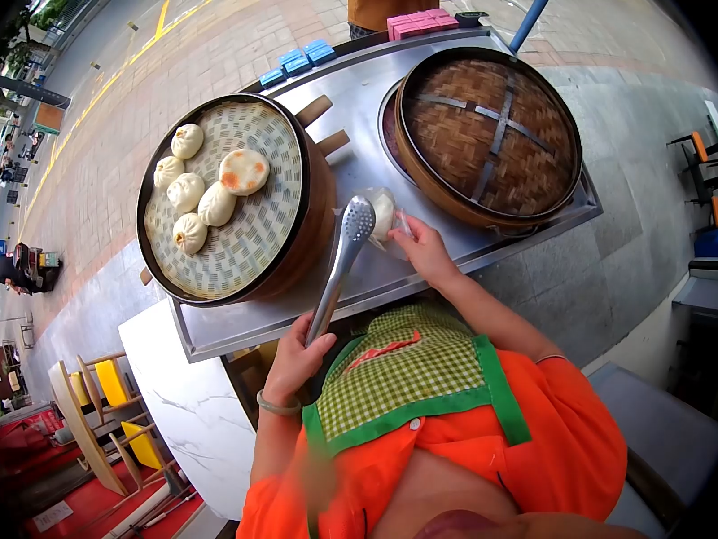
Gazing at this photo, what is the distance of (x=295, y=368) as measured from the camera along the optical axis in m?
0.360

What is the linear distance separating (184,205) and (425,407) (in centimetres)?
54.2

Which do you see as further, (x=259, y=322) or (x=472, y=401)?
(x=259, y=322)

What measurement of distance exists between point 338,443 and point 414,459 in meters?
0.077

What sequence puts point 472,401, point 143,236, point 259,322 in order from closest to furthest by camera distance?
point 472,401 → point 143,236 → point 259,322

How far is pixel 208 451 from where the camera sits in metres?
0.825

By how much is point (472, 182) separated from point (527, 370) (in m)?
0.365

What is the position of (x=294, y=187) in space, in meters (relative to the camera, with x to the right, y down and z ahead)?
(-0.111, -0.143, 0.458)

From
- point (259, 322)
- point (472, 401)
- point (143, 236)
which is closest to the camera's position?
point (472, 401)

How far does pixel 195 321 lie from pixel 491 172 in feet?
2.655

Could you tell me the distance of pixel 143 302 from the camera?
1.633 m

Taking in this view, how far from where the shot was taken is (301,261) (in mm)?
523

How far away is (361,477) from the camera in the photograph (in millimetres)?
156

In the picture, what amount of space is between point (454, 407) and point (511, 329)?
0.215 m

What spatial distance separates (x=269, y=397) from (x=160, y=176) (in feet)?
1.646

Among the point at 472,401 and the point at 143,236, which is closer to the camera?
the point at 472,401

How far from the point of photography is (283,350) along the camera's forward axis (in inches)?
14.68

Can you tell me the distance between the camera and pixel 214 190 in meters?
0.440

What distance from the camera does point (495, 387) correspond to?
22.8cm

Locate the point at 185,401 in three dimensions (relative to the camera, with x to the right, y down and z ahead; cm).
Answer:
(-67.5, 52.2, 83.5)

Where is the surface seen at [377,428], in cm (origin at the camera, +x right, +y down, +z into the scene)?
(1.9, 14.8, 22.8)

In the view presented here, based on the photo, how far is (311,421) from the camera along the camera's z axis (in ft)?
0.913
